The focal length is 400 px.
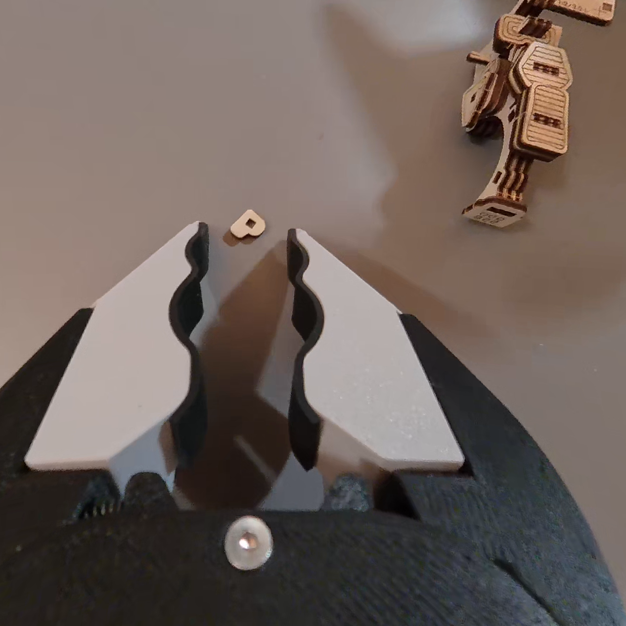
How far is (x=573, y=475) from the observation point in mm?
167

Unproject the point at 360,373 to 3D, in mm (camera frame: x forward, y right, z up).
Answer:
(83, 8, -11)

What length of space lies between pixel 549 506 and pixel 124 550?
6.0 cm

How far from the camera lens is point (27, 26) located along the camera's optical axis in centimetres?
13.9

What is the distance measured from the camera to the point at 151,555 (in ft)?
0.164

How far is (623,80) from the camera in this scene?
0.647 ft

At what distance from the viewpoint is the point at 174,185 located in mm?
146

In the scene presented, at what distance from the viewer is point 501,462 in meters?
0.072

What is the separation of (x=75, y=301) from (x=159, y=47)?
0.113 meters

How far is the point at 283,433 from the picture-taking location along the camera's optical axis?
145mm

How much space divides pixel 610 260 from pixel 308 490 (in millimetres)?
153

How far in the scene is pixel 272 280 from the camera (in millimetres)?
151

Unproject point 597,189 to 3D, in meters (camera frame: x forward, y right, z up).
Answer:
(0.186, 0.119, 0.055)

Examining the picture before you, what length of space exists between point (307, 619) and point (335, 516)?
1.2 centimetres

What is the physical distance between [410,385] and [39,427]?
0.067m

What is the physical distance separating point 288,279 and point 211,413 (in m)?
0.056

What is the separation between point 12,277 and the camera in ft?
0.424

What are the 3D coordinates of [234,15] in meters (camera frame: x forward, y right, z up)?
(0.160, -0.035, 0.132)
